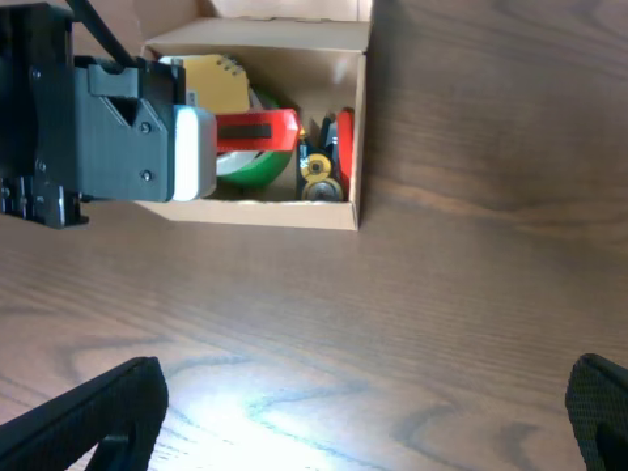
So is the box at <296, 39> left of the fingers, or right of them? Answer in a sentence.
To reach the box at <296, 39>, the hand has to go left.

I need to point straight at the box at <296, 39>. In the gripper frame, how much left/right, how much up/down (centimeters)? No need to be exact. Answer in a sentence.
The alignment correction needed for the box at <296, 39> in the tool frame is 6 centimeters left and 7 centimeters up.

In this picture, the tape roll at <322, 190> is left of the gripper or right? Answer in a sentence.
Relative to the gripper, the tape roll at <322, 190> is on the left.

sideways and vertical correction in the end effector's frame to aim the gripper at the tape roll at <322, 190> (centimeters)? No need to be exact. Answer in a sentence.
In the gripper's frame, pointing the fingers straight at the tape roll at <322, 190> calls for a shift of 4 centimeters left and 6 centimeters down.

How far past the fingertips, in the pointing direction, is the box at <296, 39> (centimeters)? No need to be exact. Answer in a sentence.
Measured along the approach axis, the fingertips are short of the box at <296, 39> by 35 centimeters.

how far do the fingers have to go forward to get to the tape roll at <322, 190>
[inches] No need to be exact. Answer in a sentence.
Projected onto the approach axis, the distance from the fingertips to the tape roll at <322, 190> comes to 12 inches.

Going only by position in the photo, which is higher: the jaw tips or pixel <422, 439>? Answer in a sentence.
In the photo, the jaw tips appear higher than pixel <422, 439>.

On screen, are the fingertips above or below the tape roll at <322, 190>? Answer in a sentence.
In the image, the fingertips are below the tape roll at <322, 190>.

